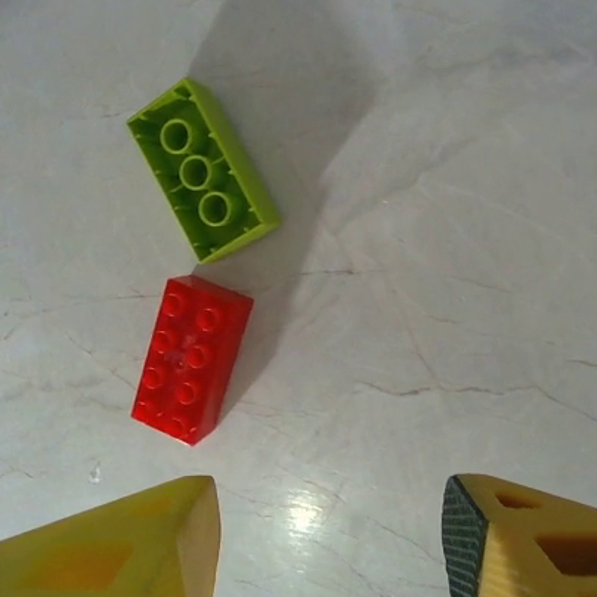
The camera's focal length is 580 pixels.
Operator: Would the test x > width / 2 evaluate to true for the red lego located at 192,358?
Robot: No.
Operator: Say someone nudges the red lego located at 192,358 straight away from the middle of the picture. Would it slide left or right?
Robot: Left.
